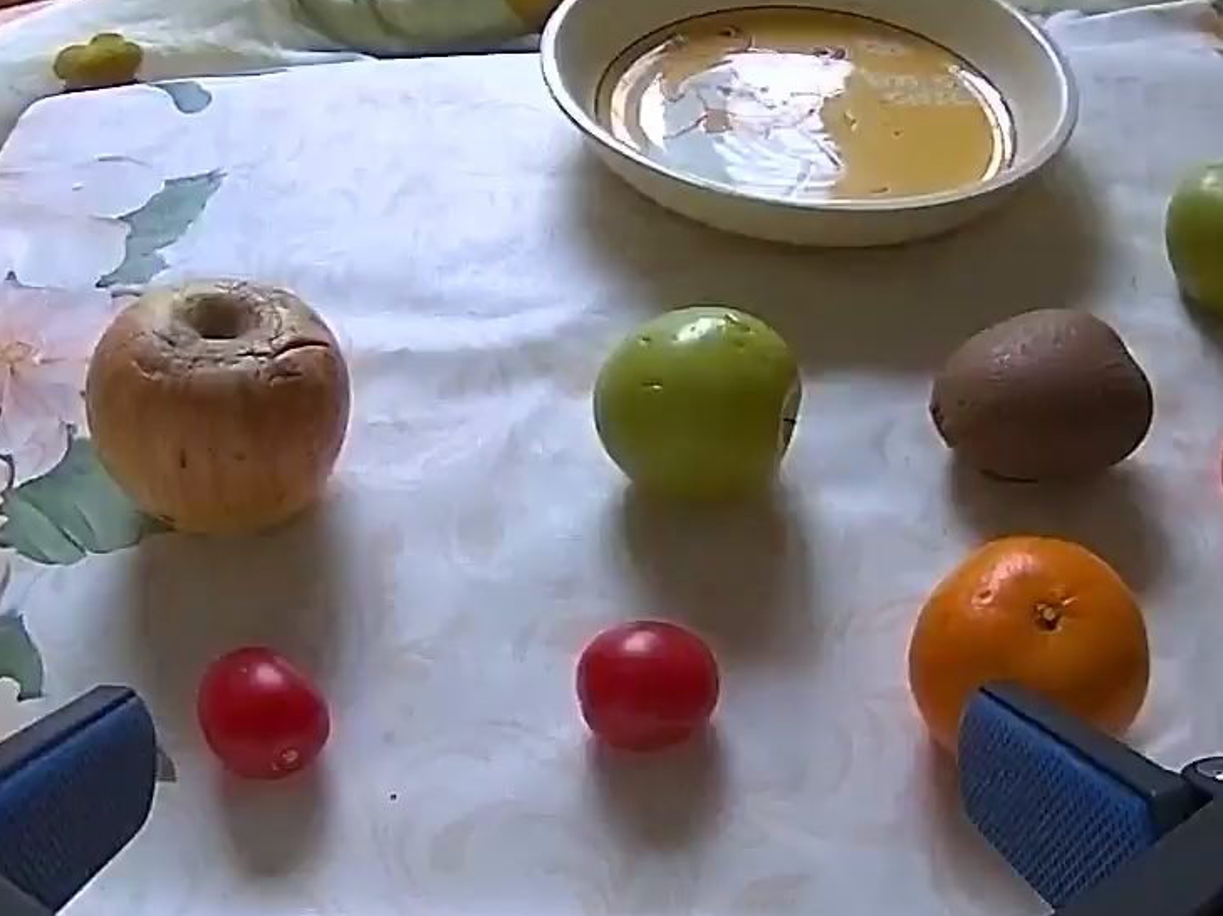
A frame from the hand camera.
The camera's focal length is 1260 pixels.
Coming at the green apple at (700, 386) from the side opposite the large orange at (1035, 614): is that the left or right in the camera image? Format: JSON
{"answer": "left"}
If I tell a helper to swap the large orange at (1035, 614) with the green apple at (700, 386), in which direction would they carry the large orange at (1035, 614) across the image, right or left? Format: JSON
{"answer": "left"}
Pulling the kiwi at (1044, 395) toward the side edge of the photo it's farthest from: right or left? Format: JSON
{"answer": "left"}
